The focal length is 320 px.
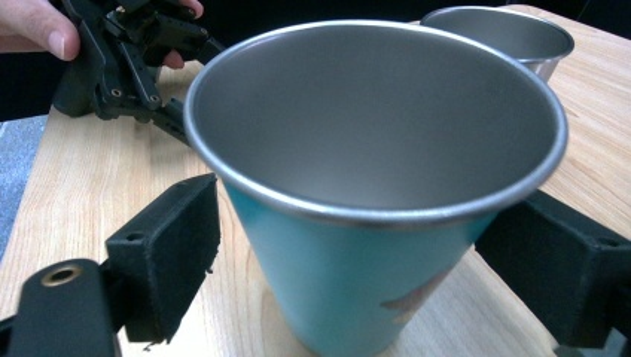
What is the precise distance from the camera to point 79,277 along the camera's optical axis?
0.183ft

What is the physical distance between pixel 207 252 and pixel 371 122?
0.070 m

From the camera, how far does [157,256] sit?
61 millimetres

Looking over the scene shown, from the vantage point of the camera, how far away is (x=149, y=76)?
0.665 ft

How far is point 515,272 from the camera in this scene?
3.01 inches

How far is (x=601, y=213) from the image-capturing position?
0.625 feet

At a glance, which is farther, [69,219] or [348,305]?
[69,219]

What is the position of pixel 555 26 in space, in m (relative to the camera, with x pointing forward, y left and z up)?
(0.179, -0.135, 0.085)

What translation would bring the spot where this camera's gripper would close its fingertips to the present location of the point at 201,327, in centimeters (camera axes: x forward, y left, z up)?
(3.3, 6.0, -6.1)

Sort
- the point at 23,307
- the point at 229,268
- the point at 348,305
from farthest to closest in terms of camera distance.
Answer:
1. the point at 229,268
2. the point at 348,305
3. the point at 23,307

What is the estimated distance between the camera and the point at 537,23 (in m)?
0.189

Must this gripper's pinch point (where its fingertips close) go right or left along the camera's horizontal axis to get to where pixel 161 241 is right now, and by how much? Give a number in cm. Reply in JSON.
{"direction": "left", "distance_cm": 3.8}

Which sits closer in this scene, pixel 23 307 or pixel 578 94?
pixel 23 307

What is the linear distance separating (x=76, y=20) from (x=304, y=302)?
21.6cm

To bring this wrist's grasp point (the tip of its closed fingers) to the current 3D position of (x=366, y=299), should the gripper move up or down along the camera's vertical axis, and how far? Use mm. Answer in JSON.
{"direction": "down", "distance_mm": 23}

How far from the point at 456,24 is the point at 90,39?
0.224 meters

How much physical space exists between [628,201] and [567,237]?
0.196m

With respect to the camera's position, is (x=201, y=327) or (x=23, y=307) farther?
(x=201, y=327)

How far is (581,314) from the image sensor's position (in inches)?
2.43

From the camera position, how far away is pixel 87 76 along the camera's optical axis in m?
0.199

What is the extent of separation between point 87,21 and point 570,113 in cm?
35.8

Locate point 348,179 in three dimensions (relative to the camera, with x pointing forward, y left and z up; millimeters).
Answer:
(130, -14, 0)

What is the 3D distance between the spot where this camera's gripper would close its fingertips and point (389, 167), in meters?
0.024

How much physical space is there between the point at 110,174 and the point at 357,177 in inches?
7.12

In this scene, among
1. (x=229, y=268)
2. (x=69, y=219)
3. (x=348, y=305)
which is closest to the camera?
(x=348, y=305)

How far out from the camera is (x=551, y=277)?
0.220 feet

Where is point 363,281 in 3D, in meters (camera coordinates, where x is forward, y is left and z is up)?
(0.068, -0.010, -0.022)
